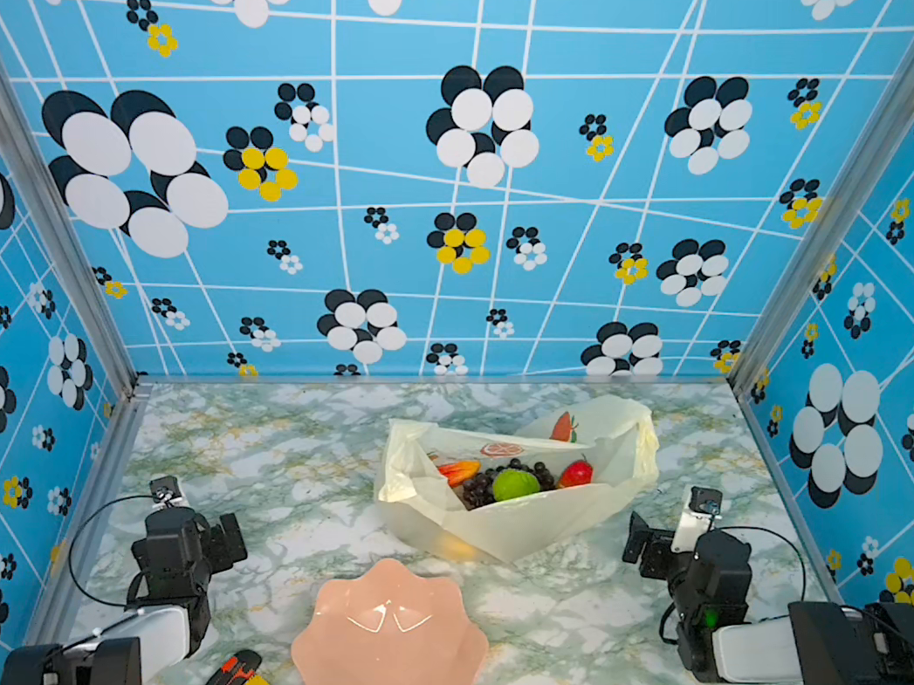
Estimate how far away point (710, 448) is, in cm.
112.8
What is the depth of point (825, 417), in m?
1.039
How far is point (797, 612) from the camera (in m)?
0.527
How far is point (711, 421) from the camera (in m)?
1.162
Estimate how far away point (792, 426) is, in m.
1.121
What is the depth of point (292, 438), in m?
1.149
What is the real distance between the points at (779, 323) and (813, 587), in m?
0.457
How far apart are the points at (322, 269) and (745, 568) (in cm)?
77.0
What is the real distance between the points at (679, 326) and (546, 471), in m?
0.396
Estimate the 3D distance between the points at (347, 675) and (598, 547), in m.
0.429
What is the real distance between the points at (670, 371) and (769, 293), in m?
0.219
